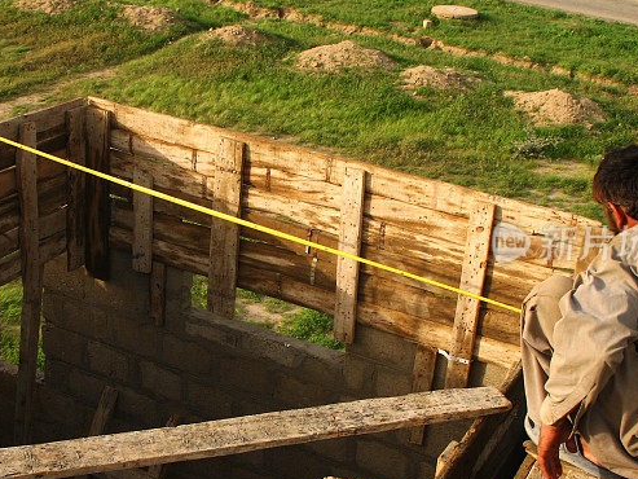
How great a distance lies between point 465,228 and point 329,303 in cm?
127

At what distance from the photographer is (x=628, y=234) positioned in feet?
13.3

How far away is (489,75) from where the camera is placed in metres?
16.7

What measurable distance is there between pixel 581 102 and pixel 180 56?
680 cm

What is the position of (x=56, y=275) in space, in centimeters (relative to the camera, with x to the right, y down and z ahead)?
(-225, 30, 811)

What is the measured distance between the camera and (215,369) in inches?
307

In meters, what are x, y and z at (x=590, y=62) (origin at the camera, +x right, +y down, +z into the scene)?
(4.91, -3.20, 17.76)

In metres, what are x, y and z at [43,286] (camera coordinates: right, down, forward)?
(-2.42, 0.42, 8.33)

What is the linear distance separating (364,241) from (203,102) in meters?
8.85

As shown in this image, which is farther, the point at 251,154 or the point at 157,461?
the point at 251,154

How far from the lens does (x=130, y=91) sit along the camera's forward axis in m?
15.3

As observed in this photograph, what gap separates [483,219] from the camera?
240 inches

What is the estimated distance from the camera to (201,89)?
15428 millimetres

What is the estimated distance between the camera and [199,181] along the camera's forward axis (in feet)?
23.3

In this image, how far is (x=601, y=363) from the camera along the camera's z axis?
3.76 meters

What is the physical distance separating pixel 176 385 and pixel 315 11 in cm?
1350

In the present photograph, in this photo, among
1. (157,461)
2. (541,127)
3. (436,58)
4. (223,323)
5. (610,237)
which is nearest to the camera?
(157,461)

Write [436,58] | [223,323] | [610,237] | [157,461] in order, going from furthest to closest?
[436,58] → [223,323] → [610,237] → [157,461]

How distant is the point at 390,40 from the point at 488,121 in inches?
187

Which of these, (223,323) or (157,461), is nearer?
(157,461)

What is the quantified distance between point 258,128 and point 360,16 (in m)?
6.83

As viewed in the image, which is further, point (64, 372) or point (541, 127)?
point (541, 127)

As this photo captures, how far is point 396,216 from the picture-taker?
6.43 m
